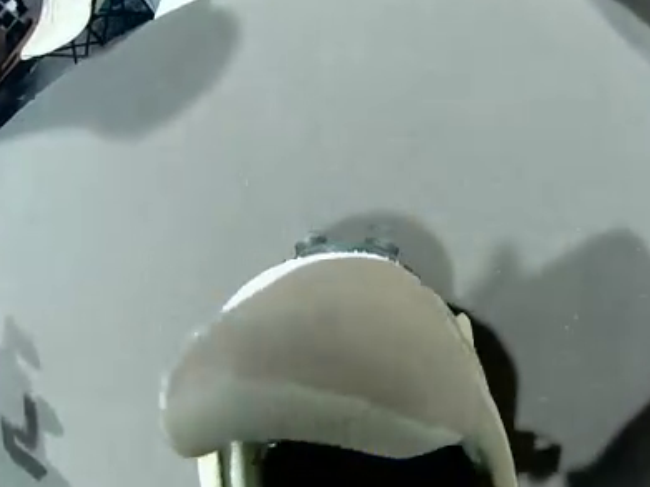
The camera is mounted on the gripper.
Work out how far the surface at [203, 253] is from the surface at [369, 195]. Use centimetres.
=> 9.0 cm
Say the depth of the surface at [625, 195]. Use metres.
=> 0.140 m
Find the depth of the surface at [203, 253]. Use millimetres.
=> 177 mm
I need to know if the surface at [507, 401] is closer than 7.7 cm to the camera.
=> no
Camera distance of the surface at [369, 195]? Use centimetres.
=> 16.7 cm
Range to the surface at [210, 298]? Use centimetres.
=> 17.1 cm
